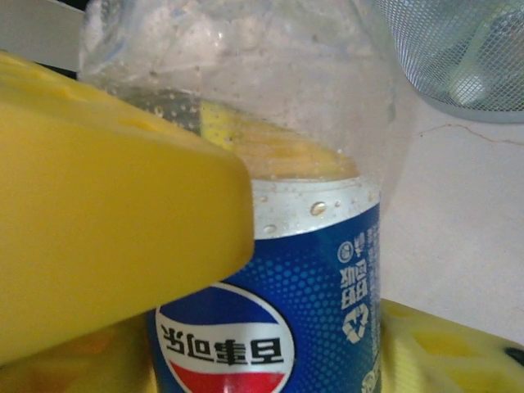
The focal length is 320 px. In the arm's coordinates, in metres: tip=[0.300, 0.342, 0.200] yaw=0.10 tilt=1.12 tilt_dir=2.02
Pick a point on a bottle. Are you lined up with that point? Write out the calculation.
Bottle: pixel (295, 299)
Going straight down, the gripper lands at: (417, 357)
Offset right in the image ≈ 0.026 m (measured parallel to the ground, though from here the point appears left of the landing spot)
Offset up in the image ≈ -0.006 m (measured parallel to the ground, though from here the point appears above the landing spot)
Image right, in the arm's axes = (cos(yaw), sin(yaw)) = (cos(0.10), sin(0.10)) = (0.995, 0.100)
Image up, in the arm's axes = (-sin(yaw), cos(yaw)) = (-0.100, 0.995)
Move = offset right × image right + offset up × image up = 0.026 × (0.995, 0.100) + (-0.006) × (-0.100, 0.995) = (0.026, -0.003) m
Goal = tip + move = (0.300, 0.342) + (0.026, -0.003) = (0.326, 0.339) m
Length of the move = √(0.026² + (-0.003)²) = 0.026 m
Lined up (within 0.02 m)? 0.026 ≥ 0.02, so no
